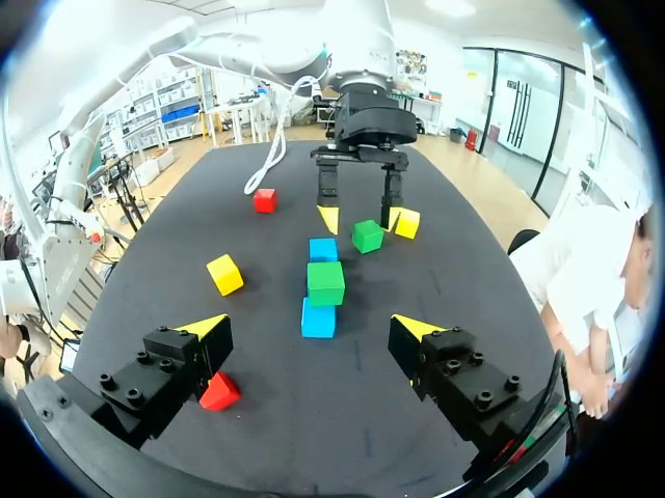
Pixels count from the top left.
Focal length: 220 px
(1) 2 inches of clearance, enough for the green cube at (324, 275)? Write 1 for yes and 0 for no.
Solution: 1
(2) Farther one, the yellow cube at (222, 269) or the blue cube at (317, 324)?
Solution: the yellow cube
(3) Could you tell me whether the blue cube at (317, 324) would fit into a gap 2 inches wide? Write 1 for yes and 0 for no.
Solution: 1
